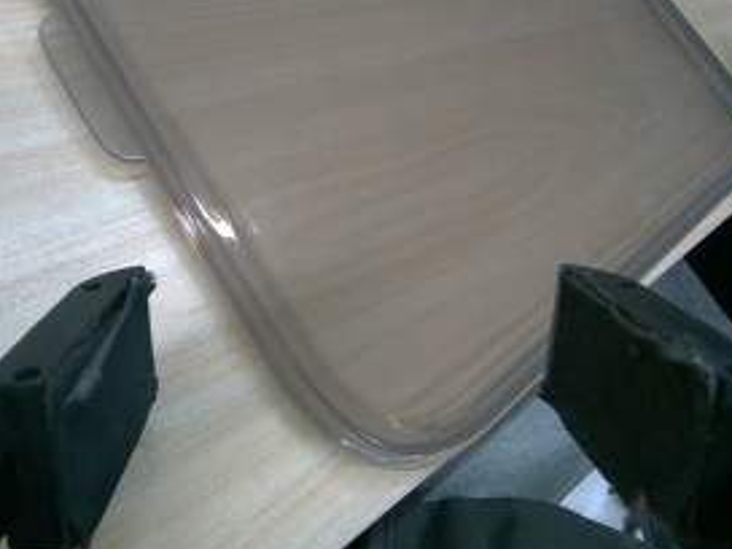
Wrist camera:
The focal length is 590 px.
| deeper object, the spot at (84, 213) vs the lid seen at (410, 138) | the lid seen at (410, 138) |
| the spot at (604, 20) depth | 0.30 m |
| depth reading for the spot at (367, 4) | 0.21 m |
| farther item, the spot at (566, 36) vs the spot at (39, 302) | the spot at (566, 36) |
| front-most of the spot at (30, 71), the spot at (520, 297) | the spot at (30, 71) |
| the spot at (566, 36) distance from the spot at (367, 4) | 0.11 m |
